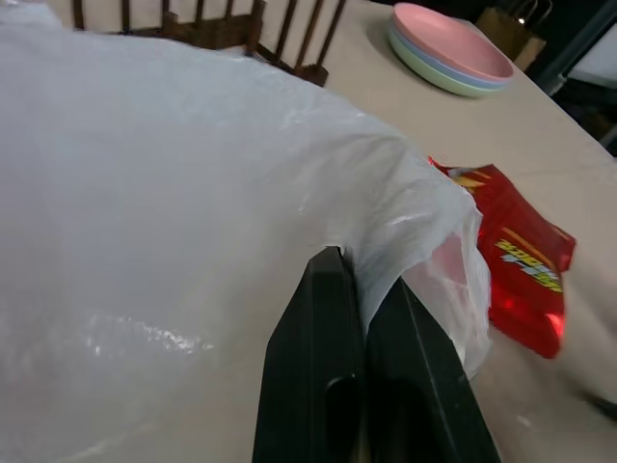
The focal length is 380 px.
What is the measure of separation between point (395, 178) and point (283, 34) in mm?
311

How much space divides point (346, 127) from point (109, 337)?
0.466ft

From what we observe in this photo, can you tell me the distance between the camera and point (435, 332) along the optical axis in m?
0.064

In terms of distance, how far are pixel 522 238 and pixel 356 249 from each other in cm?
20.6

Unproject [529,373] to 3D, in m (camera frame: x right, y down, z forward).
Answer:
(0.157, 0.101, 0.266)

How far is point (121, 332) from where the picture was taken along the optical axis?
0.176 meters

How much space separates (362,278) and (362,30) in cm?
53.4

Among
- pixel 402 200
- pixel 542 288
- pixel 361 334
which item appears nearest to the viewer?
pixel 361 334

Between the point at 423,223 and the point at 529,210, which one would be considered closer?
the point at 423,223

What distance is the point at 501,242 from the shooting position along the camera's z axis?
240mm

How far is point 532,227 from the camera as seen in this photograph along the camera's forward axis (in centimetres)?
25.8

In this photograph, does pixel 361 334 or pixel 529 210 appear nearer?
pixel 361 334

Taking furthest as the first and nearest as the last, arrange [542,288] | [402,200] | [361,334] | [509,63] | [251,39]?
[509,63] → [251,39] → [542,288] → [402,200] → [361,334]

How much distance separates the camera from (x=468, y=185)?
273mm

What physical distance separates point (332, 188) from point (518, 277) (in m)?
0.163

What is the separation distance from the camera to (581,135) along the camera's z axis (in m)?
0.572

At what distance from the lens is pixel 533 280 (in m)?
0.227

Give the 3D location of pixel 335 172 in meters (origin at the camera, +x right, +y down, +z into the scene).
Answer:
(0.009, -0.020, 0.125)

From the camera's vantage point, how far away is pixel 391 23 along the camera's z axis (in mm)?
506

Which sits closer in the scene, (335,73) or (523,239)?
(523,239)

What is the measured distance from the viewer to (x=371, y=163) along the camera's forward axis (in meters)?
0.114

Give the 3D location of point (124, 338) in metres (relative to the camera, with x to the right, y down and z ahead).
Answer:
(-0.086, 0.050, 0.175)

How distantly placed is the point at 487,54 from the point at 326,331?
24.02 inches
